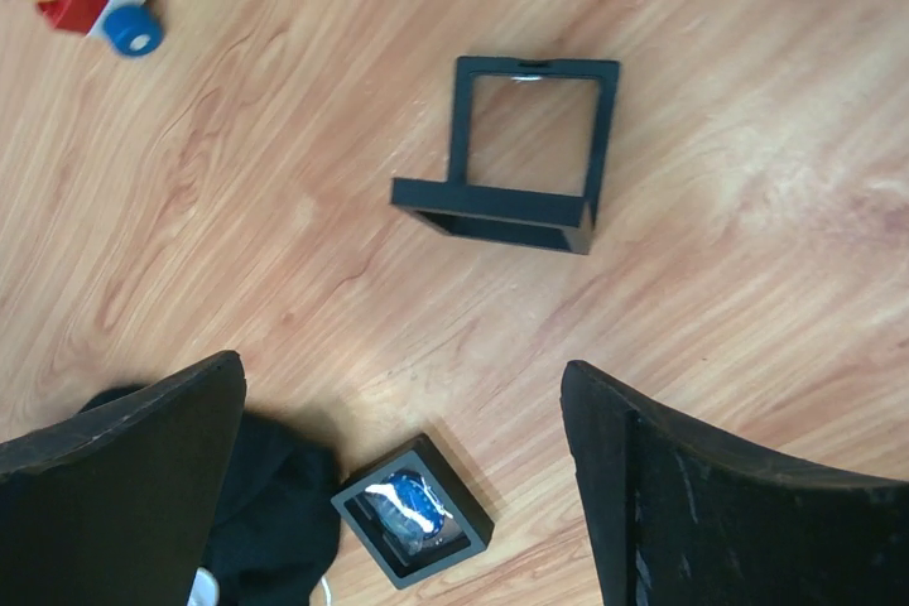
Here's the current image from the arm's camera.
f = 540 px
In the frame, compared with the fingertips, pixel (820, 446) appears lower.
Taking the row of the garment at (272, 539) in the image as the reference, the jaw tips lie above it.
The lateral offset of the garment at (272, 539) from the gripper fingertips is 8.6 cm to the left.
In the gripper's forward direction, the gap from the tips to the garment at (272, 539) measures 1.7 cm.
